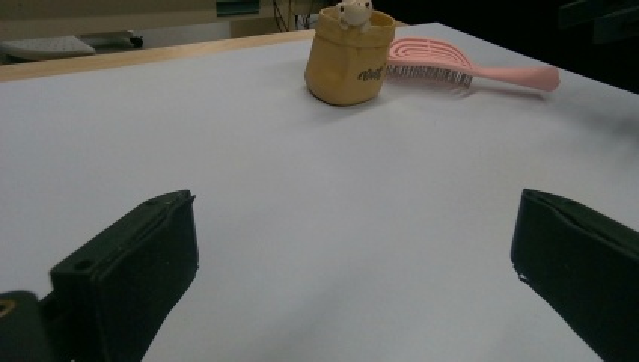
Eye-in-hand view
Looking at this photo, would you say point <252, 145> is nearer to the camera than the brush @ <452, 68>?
yes
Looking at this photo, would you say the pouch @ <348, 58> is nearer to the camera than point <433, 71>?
yes
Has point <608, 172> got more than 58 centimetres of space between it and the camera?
no
